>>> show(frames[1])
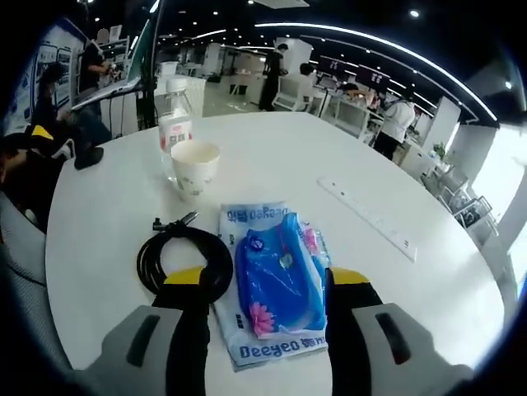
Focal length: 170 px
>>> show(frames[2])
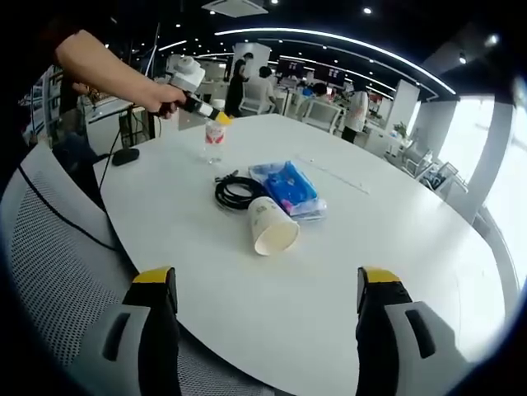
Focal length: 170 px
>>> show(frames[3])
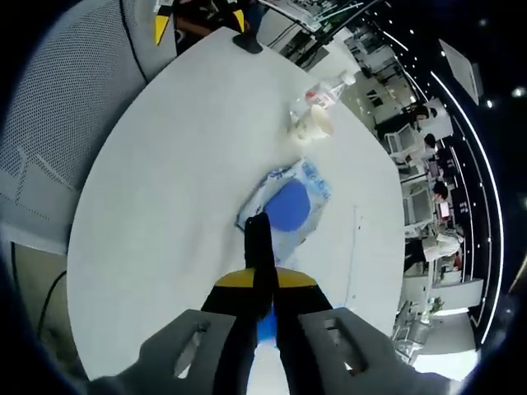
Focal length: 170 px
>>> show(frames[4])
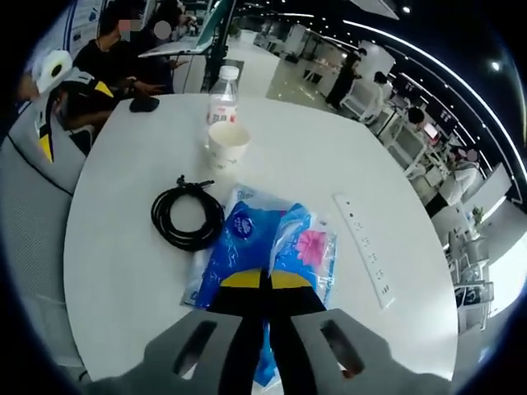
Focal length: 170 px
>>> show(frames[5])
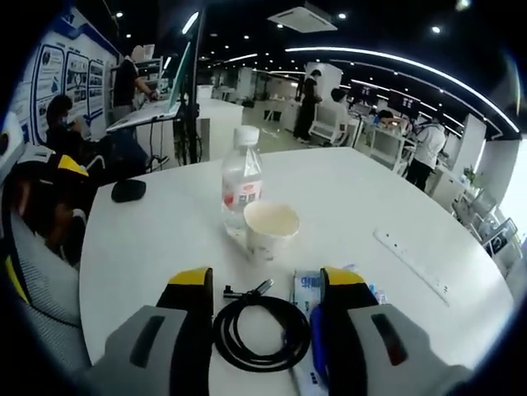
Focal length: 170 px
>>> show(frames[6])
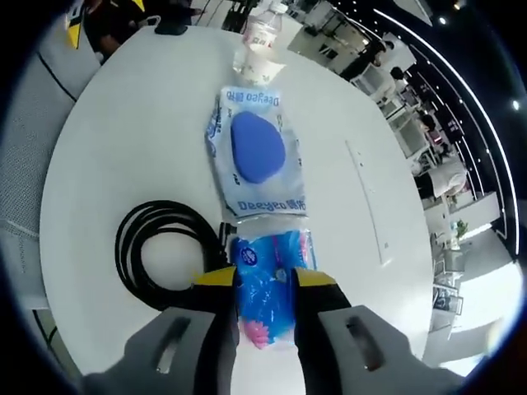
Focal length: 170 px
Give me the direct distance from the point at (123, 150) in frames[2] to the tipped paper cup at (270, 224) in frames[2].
The distance from the point at (123, 150) in frames[2] to the tipped paper cup at (270, 224) in frames[2] is 512 millimetres.
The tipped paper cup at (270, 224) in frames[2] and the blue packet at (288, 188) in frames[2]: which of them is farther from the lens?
Comparing the blue packet at (288, 188) in frames[2] and the tipped paper cup at (270, 224) in frames[2], the more distant object is the blue packet.
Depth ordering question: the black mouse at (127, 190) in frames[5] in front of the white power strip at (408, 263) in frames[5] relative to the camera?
no
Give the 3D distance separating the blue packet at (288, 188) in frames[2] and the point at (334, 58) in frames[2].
The 3D distance between the blue packet at (288, 188) in frames[2] and the point at (334, 58) in frames[2] comes to 5910 millimetres.
